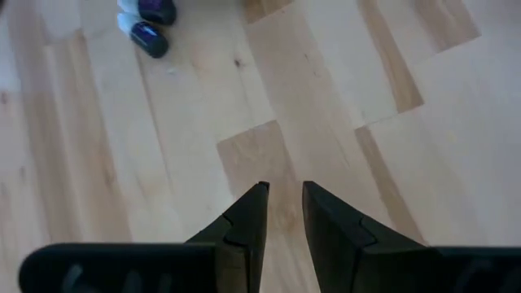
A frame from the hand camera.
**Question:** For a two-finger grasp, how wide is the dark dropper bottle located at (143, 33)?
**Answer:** approximately 1.8 cm

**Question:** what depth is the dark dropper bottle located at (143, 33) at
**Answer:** approximately 19.4 cm

